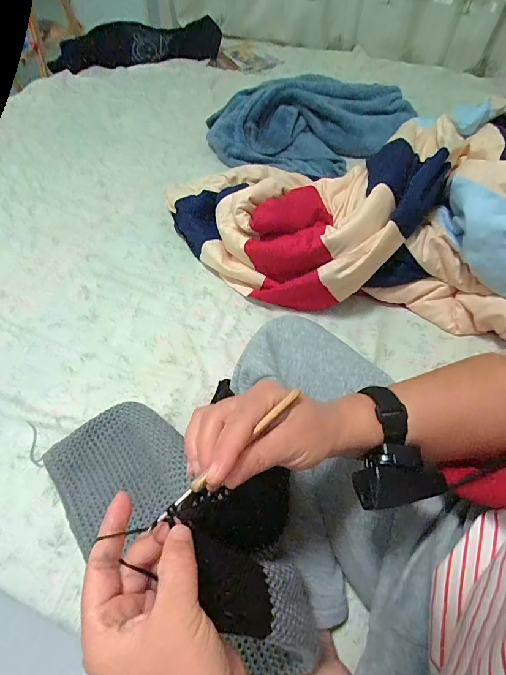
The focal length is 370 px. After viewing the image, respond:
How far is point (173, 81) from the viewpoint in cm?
119.7

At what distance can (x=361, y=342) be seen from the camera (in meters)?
0.636

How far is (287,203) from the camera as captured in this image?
59.9 centimetres

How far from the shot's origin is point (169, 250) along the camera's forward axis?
752 millimetres

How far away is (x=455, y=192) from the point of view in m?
0.559

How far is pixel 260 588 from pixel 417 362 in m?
0.414

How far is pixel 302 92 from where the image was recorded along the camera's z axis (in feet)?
2.878

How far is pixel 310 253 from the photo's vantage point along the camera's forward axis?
1.867 ft

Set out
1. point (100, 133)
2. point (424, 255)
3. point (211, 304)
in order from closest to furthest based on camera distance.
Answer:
point (424, 255) < point (211, 304) < point (100, 133)

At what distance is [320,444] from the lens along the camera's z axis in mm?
277

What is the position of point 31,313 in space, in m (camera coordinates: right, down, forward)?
(-0.382, -0.042, 0.659)

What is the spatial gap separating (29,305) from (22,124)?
681mm

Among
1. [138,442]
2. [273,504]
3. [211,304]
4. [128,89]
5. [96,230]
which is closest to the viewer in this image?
[273,504]

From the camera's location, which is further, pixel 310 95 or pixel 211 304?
pixel 310 95

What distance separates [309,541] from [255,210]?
0.471 meters

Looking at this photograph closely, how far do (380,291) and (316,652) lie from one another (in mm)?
514

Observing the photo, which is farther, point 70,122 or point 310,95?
point 70,122

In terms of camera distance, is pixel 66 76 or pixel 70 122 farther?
pixel 66 76

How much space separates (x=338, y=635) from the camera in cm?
43.2

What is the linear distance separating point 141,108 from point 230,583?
1.228m

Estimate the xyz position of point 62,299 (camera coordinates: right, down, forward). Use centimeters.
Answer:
(-33.8, -6.9, 67.8)

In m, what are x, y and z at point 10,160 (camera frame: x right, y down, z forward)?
(-0.591, -0.433, 0.922)

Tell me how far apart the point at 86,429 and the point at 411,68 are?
4.784ft
